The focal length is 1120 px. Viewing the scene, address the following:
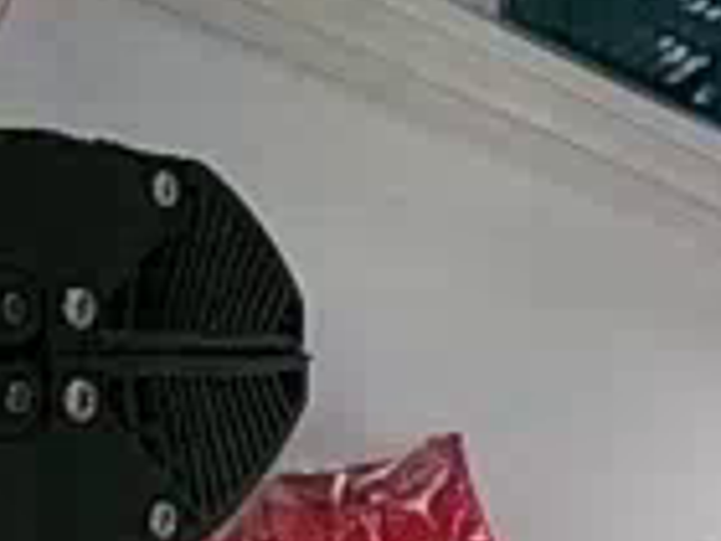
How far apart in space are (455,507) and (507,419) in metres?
0.05

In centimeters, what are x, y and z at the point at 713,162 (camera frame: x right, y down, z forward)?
(13.4, -4.3, 41.7)

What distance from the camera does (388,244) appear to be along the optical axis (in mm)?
368

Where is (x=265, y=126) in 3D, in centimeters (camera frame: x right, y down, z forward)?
(-2.7, -4.5, 37.5)

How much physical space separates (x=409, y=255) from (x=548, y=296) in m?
0.05

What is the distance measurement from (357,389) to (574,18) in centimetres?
19.1

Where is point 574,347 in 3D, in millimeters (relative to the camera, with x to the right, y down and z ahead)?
(71, 26, 372)

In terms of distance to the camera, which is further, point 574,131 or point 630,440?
point 574,131

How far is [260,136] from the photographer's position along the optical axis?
14.62 inches

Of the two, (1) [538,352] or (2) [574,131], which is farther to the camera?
(2) [574,131]

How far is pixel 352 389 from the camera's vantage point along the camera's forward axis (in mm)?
330

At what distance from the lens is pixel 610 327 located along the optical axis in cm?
38.5

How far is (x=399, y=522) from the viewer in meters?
0.29

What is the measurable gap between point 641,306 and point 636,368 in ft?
0.09

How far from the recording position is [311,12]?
1.266 feet

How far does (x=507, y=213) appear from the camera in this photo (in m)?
0.40

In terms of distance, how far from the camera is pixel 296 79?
391 millimetres

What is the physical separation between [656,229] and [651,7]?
0.09m

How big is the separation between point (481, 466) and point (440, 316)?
0.05 m

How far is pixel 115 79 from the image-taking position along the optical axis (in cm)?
36.3
